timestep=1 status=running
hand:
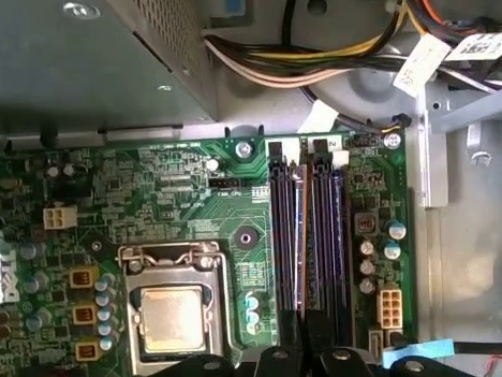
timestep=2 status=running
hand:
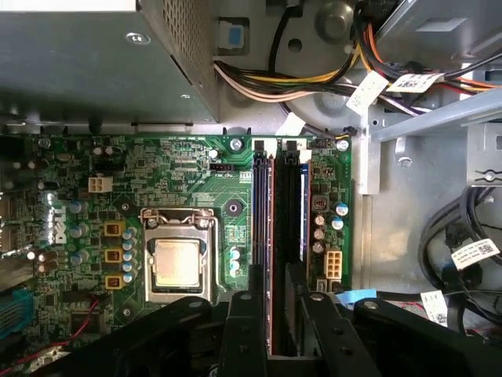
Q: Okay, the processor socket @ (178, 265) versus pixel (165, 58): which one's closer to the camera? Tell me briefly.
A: Pixel (165, 58) is nearer the lens.
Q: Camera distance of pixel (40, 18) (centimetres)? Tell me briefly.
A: Around 7.2 centimetres.
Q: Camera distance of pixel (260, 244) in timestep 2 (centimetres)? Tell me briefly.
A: Its depth is about 20.6 centimetres.
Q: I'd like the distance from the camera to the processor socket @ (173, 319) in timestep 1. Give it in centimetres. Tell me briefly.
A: That's 20.7 centimetres.
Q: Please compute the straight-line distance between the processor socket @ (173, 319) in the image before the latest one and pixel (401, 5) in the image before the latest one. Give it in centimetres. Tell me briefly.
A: My estimate is 17.8 centimetres.
